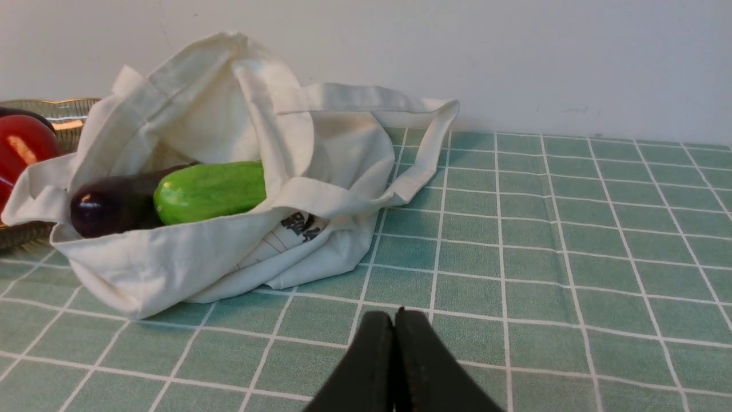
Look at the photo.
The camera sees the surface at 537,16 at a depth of 0.459 m.
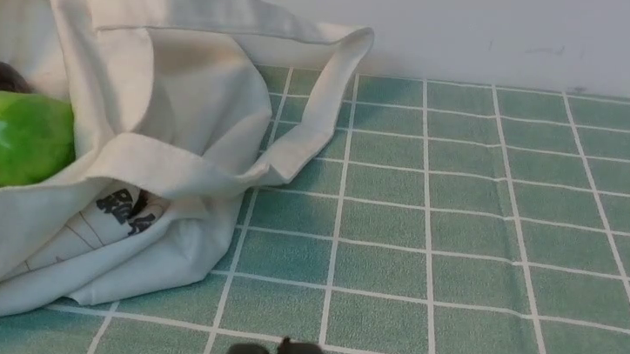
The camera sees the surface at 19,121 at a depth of 0.324 m.
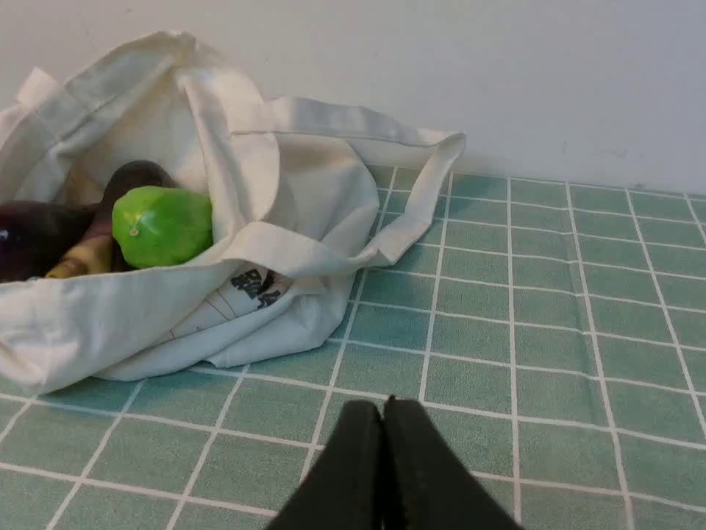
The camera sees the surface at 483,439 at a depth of 0.299 m.
